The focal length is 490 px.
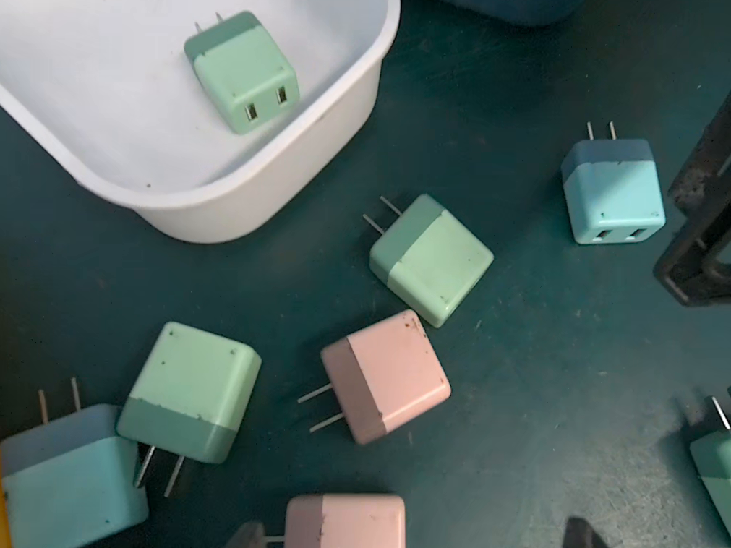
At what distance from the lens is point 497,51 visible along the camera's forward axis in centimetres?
27.2

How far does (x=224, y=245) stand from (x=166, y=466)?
0.093 m

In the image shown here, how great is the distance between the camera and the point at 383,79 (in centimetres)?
26.7

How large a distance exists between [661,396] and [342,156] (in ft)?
0.628

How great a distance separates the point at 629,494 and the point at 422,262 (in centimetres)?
13.2

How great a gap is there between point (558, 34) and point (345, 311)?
200 millimetres

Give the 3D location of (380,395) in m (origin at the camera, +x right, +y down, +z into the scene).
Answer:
(0.007, 0.046, 0.201)

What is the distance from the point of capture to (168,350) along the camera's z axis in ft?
0.682

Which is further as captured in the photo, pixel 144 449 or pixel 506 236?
pixel 506 236

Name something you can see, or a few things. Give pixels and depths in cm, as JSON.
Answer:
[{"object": "white storage box", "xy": [251, 217], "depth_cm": 22.4}, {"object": "tabletop", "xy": [555, 382], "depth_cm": 22.2}]

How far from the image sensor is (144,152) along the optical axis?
0.256 m

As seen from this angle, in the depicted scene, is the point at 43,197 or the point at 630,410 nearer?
the point at 630,410

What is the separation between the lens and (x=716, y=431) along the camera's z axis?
206 mm

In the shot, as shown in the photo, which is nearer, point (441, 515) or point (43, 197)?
point (441, 515)

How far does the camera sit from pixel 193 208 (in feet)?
0.623

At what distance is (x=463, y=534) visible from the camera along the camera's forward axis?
20.8 cm

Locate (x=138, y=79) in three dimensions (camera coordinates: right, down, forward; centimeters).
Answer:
(-12.0, -9.8, 26.9)

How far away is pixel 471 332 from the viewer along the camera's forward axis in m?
0.230
